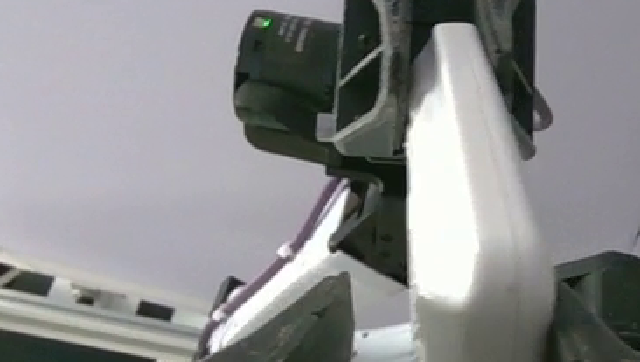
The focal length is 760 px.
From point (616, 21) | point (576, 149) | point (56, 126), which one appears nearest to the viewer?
point (616, 21)

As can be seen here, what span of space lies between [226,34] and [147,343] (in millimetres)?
341

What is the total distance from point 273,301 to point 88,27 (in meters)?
0.451

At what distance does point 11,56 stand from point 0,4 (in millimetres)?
53

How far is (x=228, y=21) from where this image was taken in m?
0.790

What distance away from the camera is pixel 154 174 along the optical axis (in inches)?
34.26

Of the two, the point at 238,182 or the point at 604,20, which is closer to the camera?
the point at 604,20

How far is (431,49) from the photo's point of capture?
7.78 inches

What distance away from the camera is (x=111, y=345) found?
2.860 ft

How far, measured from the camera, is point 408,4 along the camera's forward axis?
0.228 meters

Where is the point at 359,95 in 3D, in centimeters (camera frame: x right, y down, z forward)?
(1.5, -3.0, 26.6)

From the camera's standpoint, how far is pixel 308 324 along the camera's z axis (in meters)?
0.114

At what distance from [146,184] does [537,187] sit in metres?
0.424

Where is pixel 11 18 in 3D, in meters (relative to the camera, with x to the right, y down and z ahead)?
(-0.303, -0.163, 0.840)

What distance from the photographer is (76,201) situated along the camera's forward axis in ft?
2.962

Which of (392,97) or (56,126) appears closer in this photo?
(392,97)

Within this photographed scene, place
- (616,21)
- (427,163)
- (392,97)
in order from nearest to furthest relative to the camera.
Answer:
1. (427,163)
2. (392,97)
3. (616,21)

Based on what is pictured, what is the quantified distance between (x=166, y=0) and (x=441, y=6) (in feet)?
1.857

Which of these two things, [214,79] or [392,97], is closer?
[392,97]

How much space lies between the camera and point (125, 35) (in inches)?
32.30

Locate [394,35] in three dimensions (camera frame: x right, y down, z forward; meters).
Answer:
(0.021, -0.039, 0.206)

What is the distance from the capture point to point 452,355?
11.8 centimetres

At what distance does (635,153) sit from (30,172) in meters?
0.650
